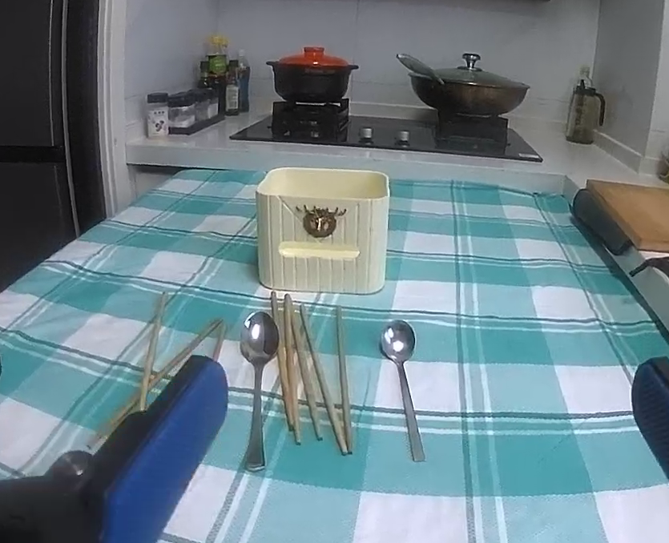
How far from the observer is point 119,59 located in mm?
978

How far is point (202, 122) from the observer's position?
49.01 inches

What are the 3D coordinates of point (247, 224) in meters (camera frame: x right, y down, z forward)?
(-0.145, -0.074, 0.805)

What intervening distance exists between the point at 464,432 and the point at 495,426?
2.9 cm

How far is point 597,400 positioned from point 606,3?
4.282 ft

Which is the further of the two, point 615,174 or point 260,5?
point 260,5

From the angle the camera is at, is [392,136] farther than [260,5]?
No

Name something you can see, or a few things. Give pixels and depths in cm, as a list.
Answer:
- cream utensil holder (322, 228): 56.6 cm

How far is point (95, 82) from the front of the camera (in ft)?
3.159

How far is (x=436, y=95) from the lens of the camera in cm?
112.0

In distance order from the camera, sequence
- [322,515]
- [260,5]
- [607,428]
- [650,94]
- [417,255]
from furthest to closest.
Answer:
[260,5] → [650,94] → [417,255] → [607,428] → [322,515]

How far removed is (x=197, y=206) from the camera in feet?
2.871

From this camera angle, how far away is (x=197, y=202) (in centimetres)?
89.4

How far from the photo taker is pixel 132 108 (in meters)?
1.083

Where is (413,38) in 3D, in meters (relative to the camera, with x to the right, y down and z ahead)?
(0.227, -0.714, 1.383)

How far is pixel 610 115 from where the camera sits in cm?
117.1

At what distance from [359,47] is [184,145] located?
68.4cm

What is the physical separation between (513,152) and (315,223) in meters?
0.725
